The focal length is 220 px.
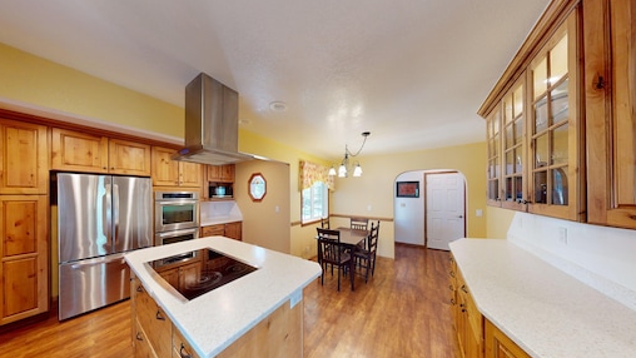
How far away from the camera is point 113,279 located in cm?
225

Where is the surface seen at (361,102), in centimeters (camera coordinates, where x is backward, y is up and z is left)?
(-218, 72, -39)

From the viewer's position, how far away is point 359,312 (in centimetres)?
235

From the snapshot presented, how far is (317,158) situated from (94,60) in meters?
3.67

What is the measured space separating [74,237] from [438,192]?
6.21m

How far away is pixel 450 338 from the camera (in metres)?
1.96

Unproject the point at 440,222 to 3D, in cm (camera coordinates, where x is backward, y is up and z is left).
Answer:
(-517, -105, -279)

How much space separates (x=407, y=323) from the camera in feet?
7.12

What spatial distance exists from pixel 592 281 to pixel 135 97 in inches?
142

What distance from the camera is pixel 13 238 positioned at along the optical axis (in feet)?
5.86

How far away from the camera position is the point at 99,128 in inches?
85.7

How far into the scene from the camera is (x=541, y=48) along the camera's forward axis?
52.0 inches

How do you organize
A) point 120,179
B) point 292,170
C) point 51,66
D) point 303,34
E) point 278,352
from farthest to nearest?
point 292,170 > point 120,179 > point 51,66 > point 303,34 > point 278,352

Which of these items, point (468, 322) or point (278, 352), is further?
point (468, 322)

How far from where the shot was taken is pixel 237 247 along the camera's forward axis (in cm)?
193

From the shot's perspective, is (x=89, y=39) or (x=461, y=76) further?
(x=461, y=76)

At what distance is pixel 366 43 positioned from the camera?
1401 millimetres

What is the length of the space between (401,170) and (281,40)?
11.7 ft

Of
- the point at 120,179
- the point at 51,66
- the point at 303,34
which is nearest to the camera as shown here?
the point at 303,34

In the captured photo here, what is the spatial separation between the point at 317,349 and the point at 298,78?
2259mm

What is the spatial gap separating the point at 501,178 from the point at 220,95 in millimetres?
2428

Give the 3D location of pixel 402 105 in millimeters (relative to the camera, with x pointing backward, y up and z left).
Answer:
(-2305, 717, -829)

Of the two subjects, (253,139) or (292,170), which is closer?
(253,139)
